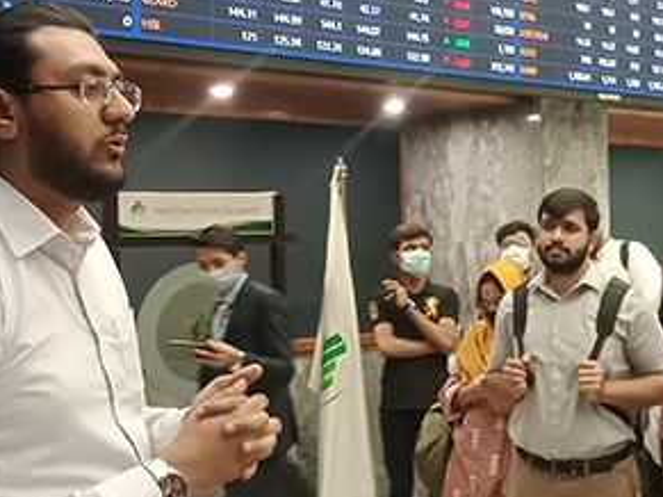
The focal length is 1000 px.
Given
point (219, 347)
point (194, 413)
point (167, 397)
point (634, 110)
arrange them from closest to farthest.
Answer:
point (194, 413) → point (219, 347) → point (167, 397) → point (634, 110)

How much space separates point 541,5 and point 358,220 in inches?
71.0

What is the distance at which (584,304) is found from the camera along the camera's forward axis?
3.14m

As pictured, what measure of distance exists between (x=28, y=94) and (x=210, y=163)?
13.5ft

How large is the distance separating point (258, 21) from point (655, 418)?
2.24 m

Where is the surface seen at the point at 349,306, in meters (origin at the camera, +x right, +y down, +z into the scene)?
(0.10, 0.28, 4.98)

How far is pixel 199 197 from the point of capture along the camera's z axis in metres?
4.72

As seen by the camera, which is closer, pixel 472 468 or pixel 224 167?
pixel 472 468

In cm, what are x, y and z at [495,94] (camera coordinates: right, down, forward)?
(85, -80, 512)

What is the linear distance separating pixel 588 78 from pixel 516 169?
0.65m

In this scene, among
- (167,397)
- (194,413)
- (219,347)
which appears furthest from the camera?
(167,397)

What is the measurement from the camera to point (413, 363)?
509 centimetres

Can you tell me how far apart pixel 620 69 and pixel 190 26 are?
2.53 meters

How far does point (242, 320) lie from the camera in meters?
4.30

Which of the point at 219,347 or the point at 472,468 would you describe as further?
the point at 472,468

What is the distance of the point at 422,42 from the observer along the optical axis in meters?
4.65

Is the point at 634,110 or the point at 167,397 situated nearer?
the point at 167,397

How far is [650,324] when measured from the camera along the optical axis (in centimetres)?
304

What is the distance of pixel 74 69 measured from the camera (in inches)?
62.2

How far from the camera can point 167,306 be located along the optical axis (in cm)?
475

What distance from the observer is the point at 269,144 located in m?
5.89

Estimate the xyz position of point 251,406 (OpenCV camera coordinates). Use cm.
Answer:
(-11, 24, 154)

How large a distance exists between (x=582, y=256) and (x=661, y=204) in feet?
14.9
